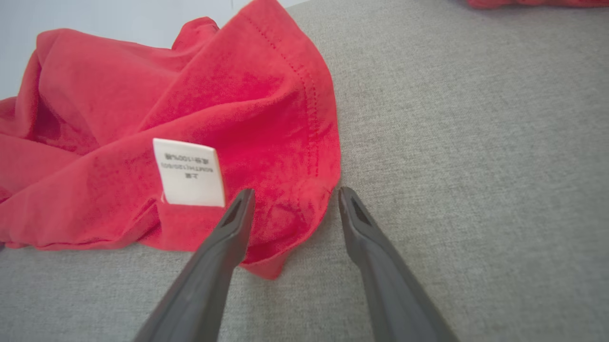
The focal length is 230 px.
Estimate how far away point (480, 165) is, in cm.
10.6
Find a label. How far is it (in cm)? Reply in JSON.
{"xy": [190, 173], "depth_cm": 10.1}
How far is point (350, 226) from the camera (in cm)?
8.6
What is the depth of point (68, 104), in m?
0.154
